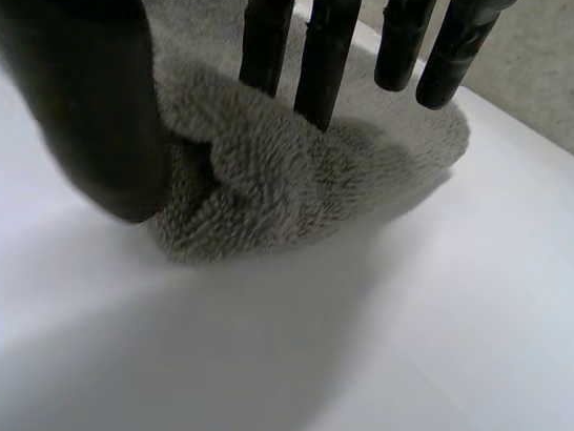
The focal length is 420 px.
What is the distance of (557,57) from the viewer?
1.762 ft

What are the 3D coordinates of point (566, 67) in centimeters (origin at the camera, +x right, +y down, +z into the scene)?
(35.7, -19.0, 53.5)

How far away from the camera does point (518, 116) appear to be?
58.1 centimetres

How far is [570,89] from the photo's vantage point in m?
0.538

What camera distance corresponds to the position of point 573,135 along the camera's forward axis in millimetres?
548

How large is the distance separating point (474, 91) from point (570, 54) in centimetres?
11.8

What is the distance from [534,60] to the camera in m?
0.553

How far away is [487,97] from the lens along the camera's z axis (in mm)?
598

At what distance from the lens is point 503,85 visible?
1.914 feet

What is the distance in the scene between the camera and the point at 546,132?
566mm

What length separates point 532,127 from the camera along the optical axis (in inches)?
22.54

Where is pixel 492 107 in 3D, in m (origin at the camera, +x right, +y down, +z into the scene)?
(0.283, -0.149, 0.575)

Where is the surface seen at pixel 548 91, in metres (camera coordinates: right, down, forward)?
(0.346, -0.164, 0.553)
